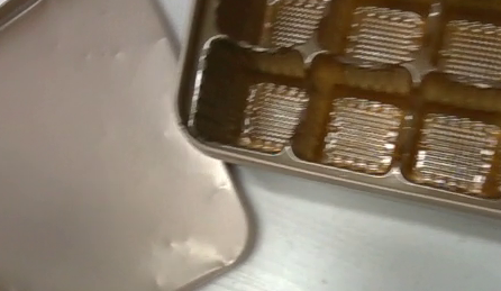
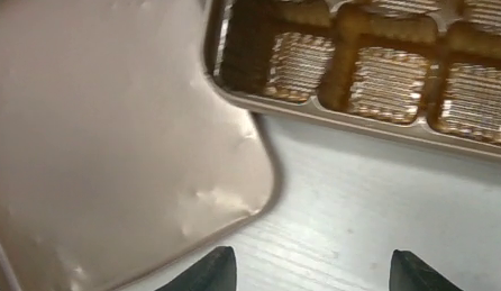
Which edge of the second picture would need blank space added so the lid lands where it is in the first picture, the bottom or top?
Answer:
top
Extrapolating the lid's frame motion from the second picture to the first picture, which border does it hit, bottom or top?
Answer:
bottom
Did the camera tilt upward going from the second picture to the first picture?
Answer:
yes
